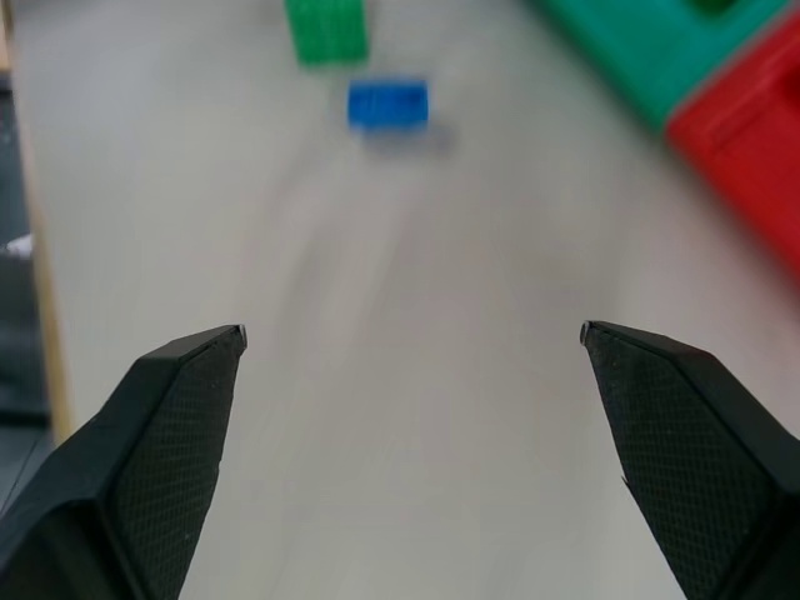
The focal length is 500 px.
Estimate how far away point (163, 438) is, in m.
0.07
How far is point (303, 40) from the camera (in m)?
0.21
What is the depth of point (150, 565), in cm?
6.2
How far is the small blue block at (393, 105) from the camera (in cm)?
19.4
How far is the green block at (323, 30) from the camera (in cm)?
20.9
